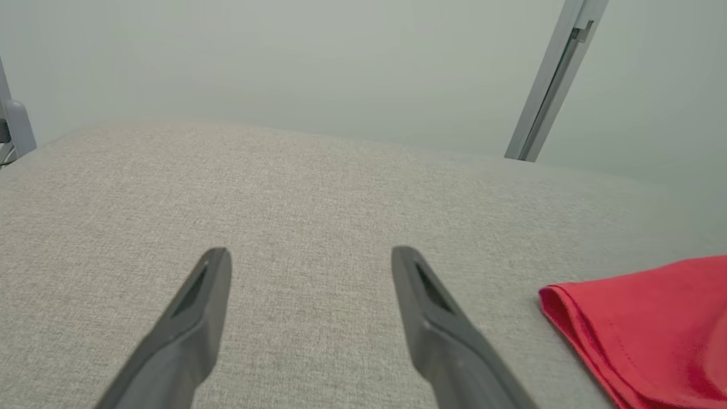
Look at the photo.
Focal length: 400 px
- Between the surface at (520, 302) and the surface at (649, 13), what's closest to the camera?
- The surface at (520, 302).
- Between the surface at (290, 126) and the surface at (501, 249), what's closest to the camera?
- The surface at (501, 249).
- Between the surface at (523, 297) and the surface at (719, 153), what's closest to the camera?
- The surface at (523, 297).
- So how far away from us is the surface at (117, 239) in this picture? Roughly is fine.
- 0.25 m.
